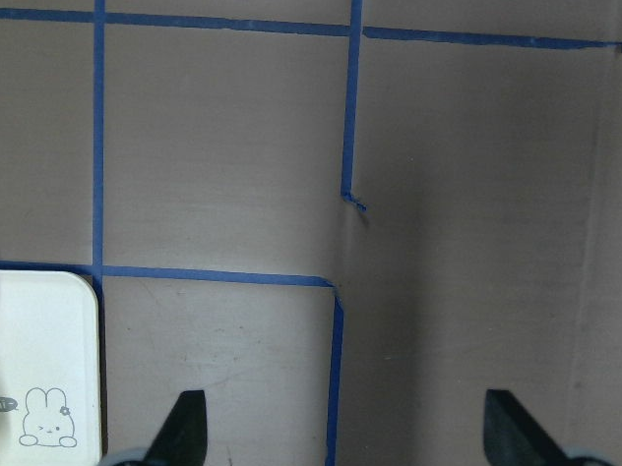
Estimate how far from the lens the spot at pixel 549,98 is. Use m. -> 0.428 meters.
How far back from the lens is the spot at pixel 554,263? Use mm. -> 443 millimeters.
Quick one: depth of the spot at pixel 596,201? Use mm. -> 437 millimeters.
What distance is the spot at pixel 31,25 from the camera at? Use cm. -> 43.0 centimeters.
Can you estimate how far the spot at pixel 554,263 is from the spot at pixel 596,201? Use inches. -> 2.9 inches.
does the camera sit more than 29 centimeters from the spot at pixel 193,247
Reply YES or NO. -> YES.
